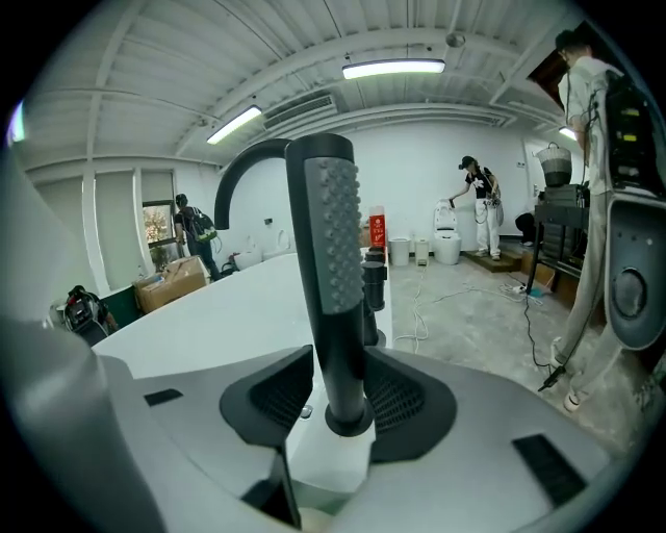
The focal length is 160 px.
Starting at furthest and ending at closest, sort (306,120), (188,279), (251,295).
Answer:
1. (306,120)
2. (188,279)
3. (251,295)

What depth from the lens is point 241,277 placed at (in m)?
0.954

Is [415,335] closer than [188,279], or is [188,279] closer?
[415,335]

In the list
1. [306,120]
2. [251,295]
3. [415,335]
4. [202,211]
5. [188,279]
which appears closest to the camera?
[251,295]

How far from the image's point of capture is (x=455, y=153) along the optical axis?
2738 millimetres

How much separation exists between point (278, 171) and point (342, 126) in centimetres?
220.7

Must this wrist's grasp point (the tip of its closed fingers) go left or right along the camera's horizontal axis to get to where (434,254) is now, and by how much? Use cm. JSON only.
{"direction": "right", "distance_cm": 251.0}

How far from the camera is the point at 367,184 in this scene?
362.1cm

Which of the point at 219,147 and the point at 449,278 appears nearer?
the point at 449,278

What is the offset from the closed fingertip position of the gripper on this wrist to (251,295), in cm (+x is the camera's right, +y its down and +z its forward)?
(-51.5, 15.3, 87.3)

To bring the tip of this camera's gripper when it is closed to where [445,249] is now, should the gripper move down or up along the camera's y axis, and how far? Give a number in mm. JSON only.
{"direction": "up", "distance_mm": 372}

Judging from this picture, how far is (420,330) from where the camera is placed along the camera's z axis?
4.357 ft

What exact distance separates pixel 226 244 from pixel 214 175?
236.6 cm

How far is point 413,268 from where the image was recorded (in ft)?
9.680

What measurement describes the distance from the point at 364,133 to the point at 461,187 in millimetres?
2740

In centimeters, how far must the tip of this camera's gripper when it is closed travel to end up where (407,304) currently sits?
200.8

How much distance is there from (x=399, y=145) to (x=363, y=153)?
90.2cm

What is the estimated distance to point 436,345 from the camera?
3.656 feet

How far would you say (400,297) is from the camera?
1989mm

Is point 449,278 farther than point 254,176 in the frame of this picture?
No

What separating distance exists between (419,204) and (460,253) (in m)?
1.626

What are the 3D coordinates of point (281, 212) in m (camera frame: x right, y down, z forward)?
(-1.439, -1.540, 4.490)

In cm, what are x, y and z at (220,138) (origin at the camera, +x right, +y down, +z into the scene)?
(-255.3, -292.7, 264.9)

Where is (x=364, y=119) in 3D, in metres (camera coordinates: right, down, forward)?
(0.809, -3.335, 2.820)

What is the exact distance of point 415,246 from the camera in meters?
3.015

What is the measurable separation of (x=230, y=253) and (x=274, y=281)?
4.566 metres

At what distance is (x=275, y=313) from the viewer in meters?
1.045
